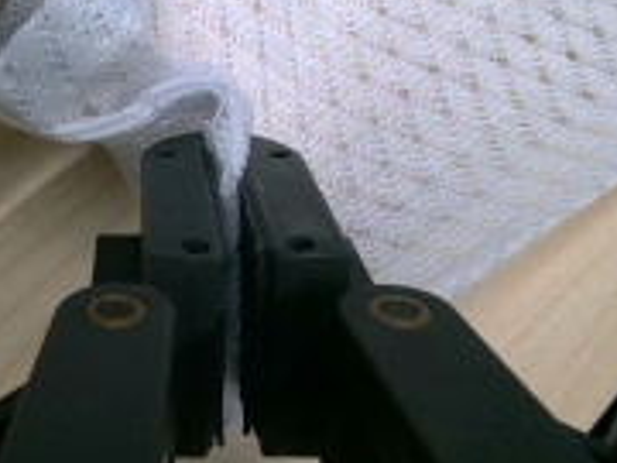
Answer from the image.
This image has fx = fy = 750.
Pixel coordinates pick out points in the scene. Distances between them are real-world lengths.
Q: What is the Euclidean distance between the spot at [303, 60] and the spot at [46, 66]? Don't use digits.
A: Five centimetres.
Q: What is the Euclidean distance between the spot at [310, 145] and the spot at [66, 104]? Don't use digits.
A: Four centimetres.
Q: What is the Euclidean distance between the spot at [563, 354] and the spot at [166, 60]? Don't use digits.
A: Nine centimetres.
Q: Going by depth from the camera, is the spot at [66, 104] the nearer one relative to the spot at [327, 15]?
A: Yes.
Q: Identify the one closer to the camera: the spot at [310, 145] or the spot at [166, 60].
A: The spot at [166, 60].
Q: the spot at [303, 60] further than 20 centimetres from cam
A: No.
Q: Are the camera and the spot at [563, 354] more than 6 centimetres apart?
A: Yes.
